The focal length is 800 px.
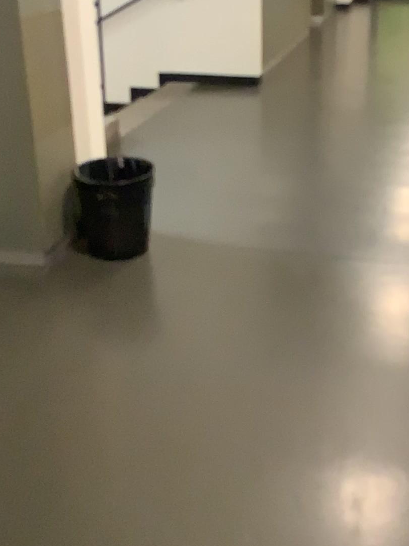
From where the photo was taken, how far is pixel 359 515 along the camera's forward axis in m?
2.15

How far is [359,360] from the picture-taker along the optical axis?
2832 millimetres

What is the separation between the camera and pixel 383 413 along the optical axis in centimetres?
254

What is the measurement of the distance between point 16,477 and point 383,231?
218cm

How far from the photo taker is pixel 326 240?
3.80 meters

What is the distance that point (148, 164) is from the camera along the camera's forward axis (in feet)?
13.9

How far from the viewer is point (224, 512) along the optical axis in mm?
2190

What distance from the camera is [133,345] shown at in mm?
2990

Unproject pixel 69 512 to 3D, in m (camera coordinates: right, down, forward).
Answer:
(-0.35, 0.62, 2.21)

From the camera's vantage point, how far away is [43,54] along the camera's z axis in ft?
11.1

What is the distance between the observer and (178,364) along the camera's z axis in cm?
286

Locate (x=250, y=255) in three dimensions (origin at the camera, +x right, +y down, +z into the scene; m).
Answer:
(0.21, -0.08, 3.68)

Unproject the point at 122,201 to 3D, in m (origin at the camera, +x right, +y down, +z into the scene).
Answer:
(-0.36, -0.32, 3.55)
